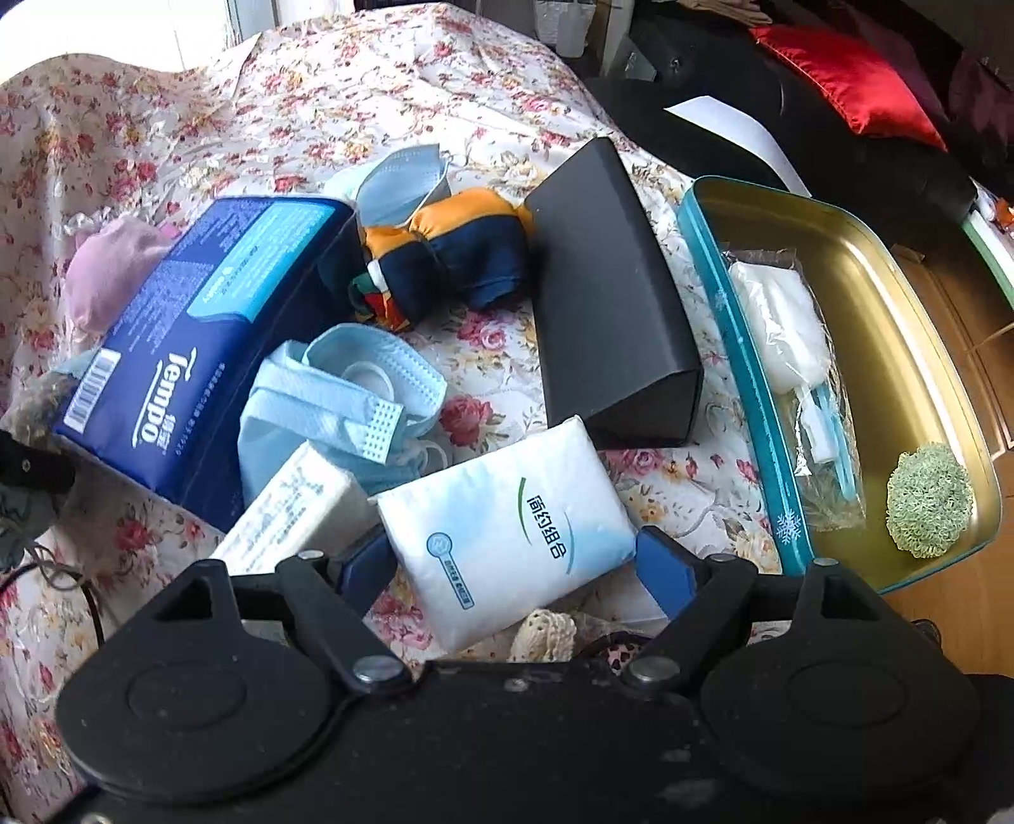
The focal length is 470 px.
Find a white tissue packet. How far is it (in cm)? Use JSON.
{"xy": [494, 536], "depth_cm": 12.9}
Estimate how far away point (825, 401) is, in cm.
22.0
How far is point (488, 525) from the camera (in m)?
0.130
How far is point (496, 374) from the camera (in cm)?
21.3
